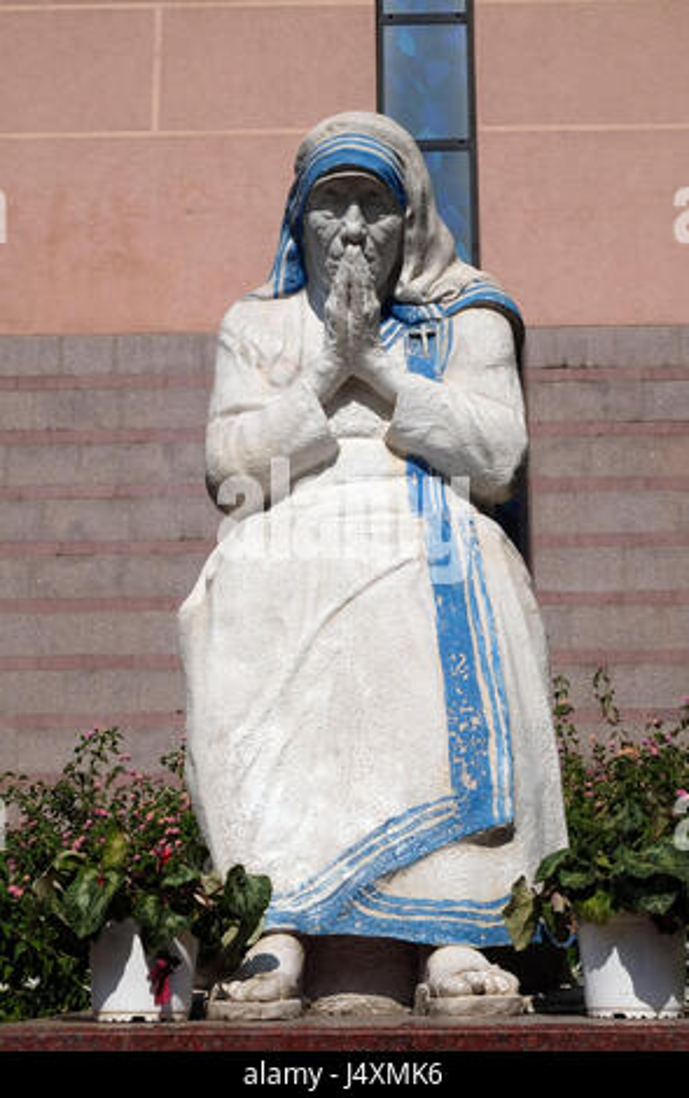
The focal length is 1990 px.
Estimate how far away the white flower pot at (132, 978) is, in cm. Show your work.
Opposite edges: (90, 971), (195, 971)
Physical span ≈ 25.9 cm
Apparent span = 195 − 90 = 105 px
Depth = focal length × physical span ÷ apparent span = 1990 × 25.9 ÷ 105 = 490.9 cm
